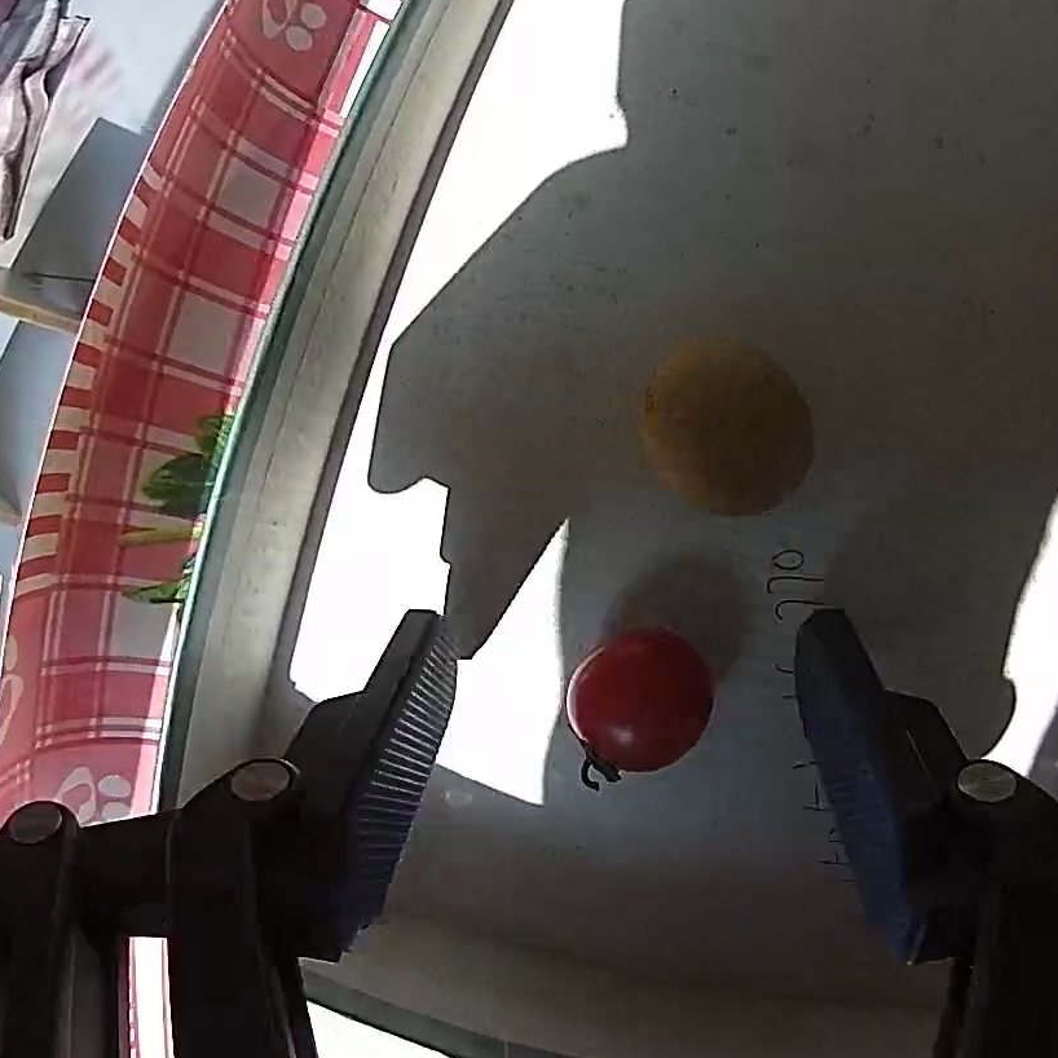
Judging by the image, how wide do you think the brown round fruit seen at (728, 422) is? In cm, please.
2.7 cm
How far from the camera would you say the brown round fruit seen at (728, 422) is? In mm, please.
116 mm
